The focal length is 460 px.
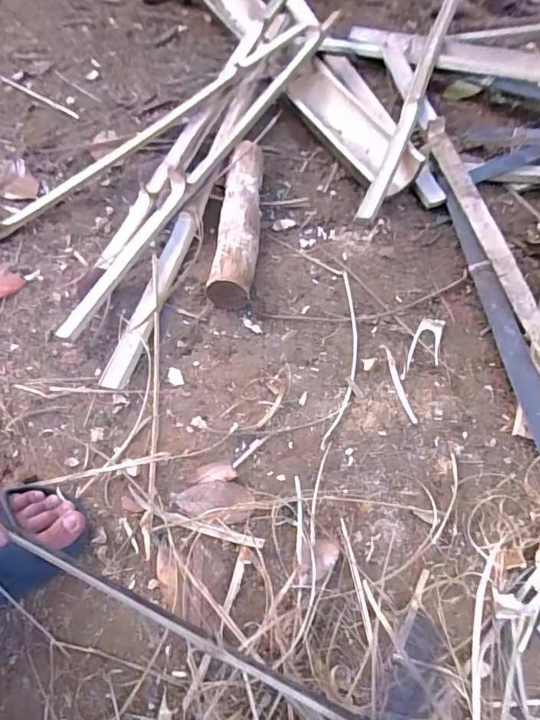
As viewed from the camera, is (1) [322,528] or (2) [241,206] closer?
(1) [322,528]

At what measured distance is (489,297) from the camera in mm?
692

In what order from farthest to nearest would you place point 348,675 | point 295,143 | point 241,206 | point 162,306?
point 295,143, point 241,206, point 162,306, point 348,675

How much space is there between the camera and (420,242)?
31.06 inches

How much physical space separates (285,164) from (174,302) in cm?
37.1

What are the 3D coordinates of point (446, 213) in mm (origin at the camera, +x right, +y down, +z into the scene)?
(285, -230, 806)

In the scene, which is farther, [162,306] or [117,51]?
[117,51]

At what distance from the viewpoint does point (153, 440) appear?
0.58 metres

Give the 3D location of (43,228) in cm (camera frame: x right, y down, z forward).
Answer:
(-37.1, -20.8, 78.5)

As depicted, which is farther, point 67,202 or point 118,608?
point 67,202

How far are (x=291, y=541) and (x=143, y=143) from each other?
2.510 ft

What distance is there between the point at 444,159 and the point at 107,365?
62.8cm

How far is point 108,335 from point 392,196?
517 millimetres

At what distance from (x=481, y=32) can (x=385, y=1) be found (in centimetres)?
27.8

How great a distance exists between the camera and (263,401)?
0.61 metres

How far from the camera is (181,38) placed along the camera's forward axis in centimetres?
120.0

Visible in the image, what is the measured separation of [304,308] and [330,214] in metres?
0.21

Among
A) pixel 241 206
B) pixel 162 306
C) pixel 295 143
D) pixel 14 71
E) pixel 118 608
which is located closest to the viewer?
pixel 118 608

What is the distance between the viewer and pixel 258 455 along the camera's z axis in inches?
22.23

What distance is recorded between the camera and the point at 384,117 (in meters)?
0.90

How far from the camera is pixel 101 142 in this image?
3.028 feet

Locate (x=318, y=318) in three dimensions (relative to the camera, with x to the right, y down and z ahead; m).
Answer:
(0.069, -0.056, 0.688)

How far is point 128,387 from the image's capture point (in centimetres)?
60.8
